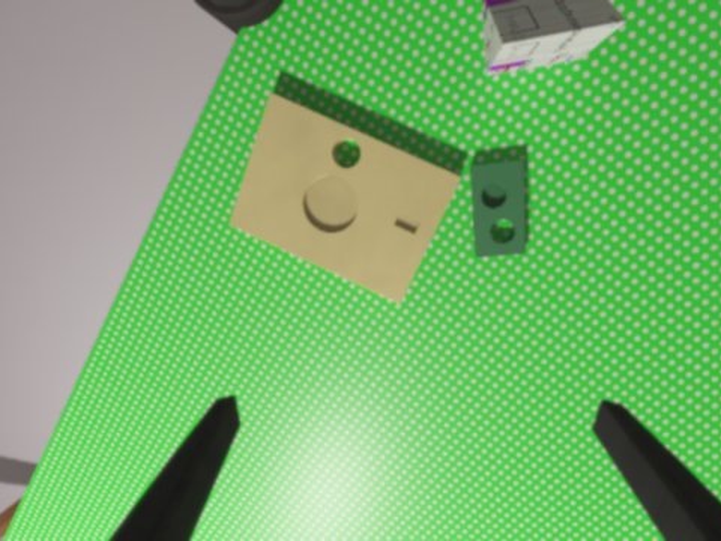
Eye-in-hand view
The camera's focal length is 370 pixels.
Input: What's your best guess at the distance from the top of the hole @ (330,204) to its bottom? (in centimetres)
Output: approx. 0.5 centimetres
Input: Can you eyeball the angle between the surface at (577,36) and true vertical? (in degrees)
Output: approx. 1 degree
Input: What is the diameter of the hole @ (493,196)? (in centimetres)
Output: approx. 2.0 centimetres
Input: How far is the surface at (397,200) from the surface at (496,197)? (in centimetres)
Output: approx. 8.4 centimetres
